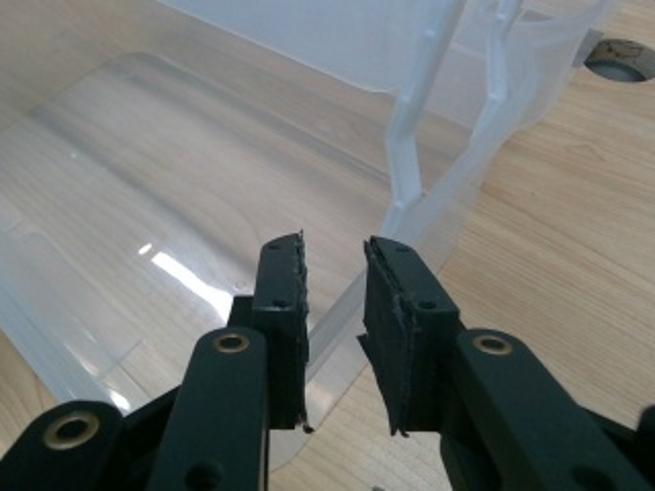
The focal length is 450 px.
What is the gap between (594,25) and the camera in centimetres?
34.8

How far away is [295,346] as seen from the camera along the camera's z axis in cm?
7.9

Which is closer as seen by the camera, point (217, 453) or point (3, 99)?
point (217, 453)

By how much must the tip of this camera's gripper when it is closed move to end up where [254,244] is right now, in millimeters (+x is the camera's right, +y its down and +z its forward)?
(-41, -7, 133)

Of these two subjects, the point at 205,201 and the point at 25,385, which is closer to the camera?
the point at 25,385

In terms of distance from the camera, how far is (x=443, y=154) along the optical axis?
0.280 metres

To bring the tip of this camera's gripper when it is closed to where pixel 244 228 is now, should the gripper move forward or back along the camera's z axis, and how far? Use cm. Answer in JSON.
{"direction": "forward", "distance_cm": 13.9}

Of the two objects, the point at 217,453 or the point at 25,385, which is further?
the point at 25,385

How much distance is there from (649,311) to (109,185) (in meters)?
0.303

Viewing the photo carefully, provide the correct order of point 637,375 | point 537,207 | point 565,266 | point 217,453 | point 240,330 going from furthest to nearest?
point 537,207 > point 565,266 > point 637,375 > point 240,330 > point 217,453

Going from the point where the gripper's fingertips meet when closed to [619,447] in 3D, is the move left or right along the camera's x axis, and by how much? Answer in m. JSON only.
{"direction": "right", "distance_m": 0.038}

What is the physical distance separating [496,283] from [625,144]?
5.29 inches

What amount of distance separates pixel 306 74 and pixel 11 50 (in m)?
0.267

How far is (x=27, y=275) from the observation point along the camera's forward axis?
0.238 m

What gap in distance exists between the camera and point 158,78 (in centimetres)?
33.5

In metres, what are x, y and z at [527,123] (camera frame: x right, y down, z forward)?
(0.126, -0.077, 0.290)

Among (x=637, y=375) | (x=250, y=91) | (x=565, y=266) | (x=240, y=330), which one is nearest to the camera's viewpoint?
(x=240, y=330)

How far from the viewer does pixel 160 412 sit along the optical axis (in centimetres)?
6.5

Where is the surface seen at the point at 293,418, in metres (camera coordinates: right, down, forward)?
(-0.006, 0.031, 0.081)

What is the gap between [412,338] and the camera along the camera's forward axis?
0.253 ft

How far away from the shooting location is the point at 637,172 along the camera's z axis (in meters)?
0.267

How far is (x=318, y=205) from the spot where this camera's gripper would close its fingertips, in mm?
150

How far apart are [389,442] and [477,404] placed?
137mm

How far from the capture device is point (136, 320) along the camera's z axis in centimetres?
22.1

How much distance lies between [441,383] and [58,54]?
0.419 metres

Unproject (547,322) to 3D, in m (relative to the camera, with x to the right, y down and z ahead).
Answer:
(0.103, 0.036, 0.217)
